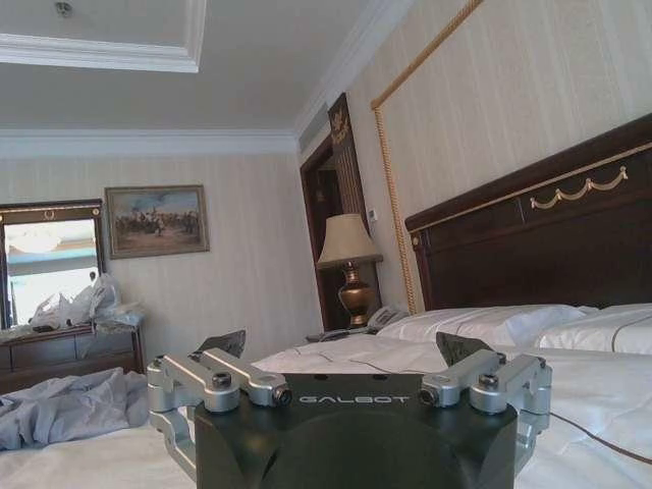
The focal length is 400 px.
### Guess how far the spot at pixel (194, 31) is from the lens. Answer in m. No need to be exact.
2.49 meters

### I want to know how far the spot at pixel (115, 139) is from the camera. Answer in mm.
3454 millimeters

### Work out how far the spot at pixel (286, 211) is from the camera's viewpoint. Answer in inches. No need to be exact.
153 inches

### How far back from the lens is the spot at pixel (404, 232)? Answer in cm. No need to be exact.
237 centimeters

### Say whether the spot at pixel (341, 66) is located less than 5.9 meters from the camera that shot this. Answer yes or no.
yes

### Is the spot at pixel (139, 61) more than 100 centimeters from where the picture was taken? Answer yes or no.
yes

